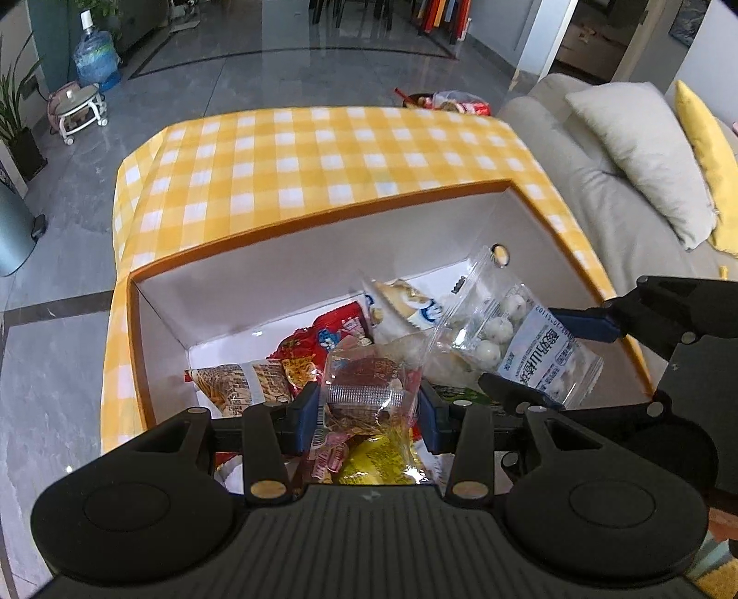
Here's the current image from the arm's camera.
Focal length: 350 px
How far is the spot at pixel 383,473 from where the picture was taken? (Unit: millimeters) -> Somewhere near 214 millimeters.
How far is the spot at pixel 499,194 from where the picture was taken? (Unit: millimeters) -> Somewhere near 266 millimeters.
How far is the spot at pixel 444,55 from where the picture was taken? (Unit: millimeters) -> Somewhere near 1791 millimeters.
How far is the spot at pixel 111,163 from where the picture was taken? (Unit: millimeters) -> Somewhere near 943 millimeters.
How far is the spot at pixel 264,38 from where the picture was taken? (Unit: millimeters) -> Somewhere near 1661 millimeters.
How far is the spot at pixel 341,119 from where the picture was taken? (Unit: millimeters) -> Somewhere near 458 millimeters.
